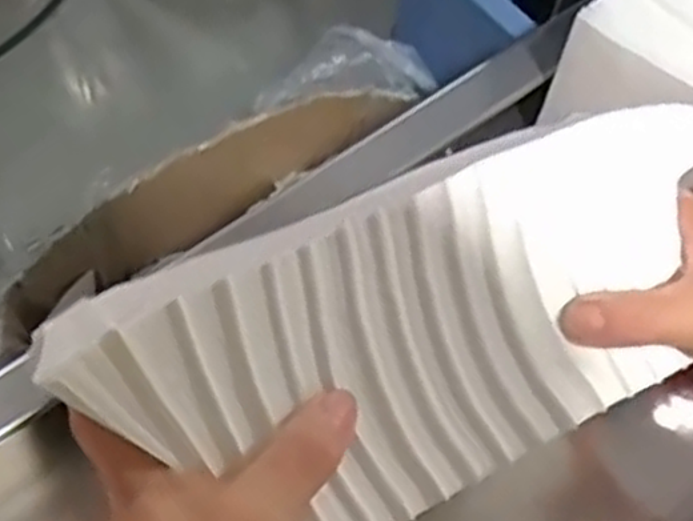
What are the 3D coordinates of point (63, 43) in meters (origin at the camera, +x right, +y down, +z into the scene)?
(-0.504, -0.387, 1.692)

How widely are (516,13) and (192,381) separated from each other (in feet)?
1.845

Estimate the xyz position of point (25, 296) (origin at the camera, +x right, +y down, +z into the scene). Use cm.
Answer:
(-26.9, 3.0, 79.5)

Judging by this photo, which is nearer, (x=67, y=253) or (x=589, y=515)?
(x=589, y=515)

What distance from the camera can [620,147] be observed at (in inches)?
15.66

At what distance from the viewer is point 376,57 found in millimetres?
899

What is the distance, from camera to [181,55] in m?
1.752

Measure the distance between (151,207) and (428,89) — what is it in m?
0.280

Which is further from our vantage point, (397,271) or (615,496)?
(615,496)

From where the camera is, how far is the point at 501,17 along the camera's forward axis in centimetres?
80.6

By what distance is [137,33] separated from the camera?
1.726m

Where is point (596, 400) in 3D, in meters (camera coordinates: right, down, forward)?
(0.099, 0.055, 0.385)

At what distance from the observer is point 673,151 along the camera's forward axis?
0.411m

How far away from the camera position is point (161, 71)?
1747 mm

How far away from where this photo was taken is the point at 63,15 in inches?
68.18

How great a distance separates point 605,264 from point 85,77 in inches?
57.92

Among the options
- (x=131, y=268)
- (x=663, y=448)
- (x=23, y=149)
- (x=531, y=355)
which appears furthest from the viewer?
(x=23, y=149)

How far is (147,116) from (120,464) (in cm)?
147.8

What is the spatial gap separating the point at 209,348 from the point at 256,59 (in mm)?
1505

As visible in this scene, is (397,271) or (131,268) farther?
(131,268)

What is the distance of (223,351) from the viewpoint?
0.336m

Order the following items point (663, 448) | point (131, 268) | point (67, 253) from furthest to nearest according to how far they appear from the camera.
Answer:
point (131, 268) → point (67, 253) → point (663, 448)
